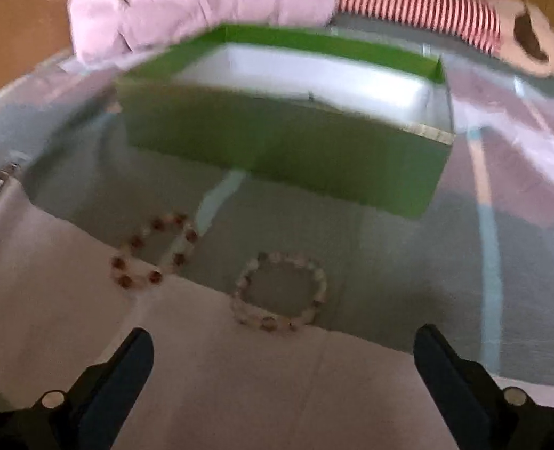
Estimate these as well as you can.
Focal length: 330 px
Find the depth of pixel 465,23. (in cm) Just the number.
69.3
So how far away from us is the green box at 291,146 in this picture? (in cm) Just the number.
23.0
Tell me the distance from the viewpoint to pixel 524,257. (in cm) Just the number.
20.6
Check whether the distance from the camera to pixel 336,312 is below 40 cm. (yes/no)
yes
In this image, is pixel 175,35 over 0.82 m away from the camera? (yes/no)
no
